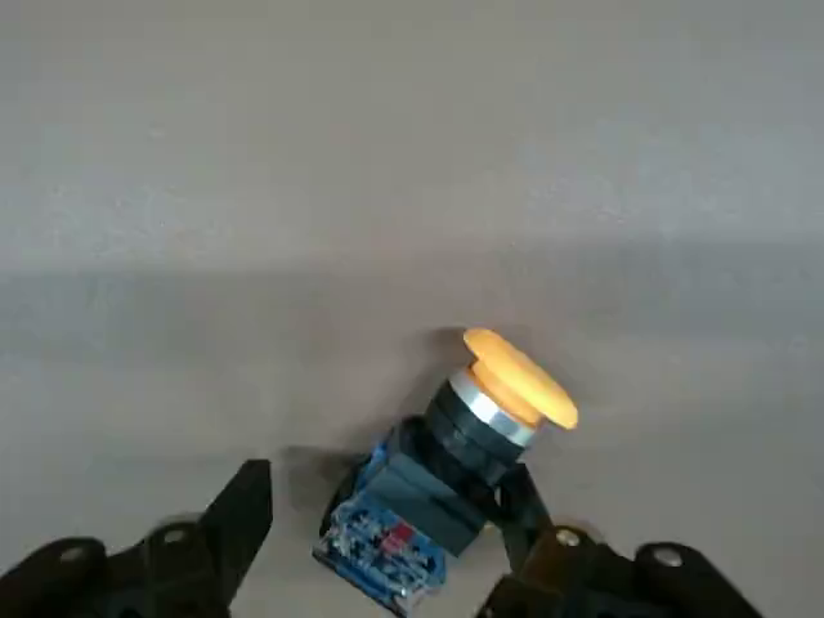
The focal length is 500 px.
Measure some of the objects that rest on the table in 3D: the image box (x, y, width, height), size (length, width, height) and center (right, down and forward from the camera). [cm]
- yellow push button switch: [464, 328, 114, 101], [3.2, 1.3, 2.6], [2.6, 1.7, 13.1] cm

